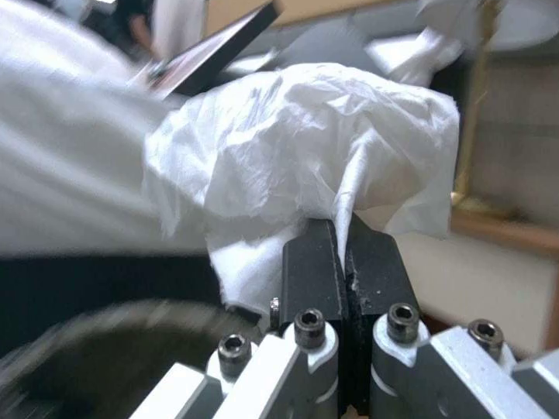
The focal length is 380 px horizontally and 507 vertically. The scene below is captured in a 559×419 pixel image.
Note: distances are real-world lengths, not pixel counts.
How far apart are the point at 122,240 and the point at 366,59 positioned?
0.643 m

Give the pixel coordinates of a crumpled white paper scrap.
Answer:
[298, 149]

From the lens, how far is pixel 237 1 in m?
2.034

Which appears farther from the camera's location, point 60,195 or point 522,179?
point 522,179

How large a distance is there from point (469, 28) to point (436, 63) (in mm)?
118

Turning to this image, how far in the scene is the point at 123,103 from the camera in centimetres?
62.0

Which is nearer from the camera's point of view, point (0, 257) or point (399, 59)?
point (0, 257)

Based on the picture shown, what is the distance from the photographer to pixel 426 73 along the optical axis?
1.016 meters

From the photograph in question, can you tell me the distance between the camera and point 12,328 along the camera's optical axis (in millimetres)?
578

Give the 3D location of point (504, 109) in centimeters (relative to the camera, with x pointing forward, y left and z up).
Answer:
(95.1, -58.3, 19.5)

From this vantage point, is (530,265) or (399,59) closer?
(530,265)

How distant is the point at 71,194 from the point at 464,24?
0.896 m

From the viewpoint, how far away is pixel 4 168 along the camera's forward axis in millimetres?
549

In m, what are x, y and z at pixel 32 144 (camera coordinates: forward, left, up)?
(0.565, 0.357, 0.070)

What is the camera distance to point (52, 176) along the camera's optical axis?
1.851 ft

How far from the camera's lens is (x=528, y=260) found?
0.649m

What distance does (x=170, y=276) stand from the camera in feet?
2.314

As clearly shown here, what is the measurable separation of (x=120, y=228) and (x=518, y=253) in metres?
0.696
